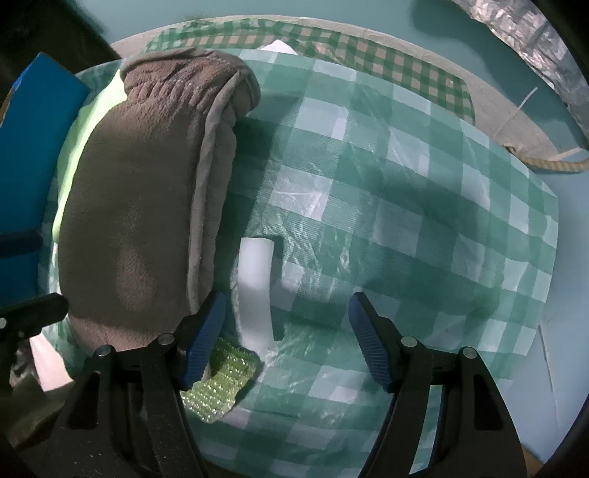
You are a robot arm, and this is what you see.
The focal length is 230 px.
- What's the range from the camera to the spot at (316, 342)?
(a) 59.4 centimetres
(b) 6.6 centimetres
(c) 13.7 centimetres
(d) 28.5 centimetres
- c
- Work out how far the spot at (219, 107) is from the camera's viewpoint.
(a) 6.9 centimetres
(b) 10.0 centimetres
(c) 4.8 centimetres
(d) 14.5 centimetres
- b
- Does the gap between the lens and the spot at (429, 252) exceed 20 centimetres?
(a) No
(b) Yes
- a
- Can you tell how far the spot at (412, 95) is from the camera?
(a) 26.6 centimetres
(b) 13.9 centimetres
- b
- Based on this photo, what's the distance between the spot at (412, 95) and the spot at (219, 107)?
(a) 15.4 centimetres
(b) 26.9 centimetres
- a
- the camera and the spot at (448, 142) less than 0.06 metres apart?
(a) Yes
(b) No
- b
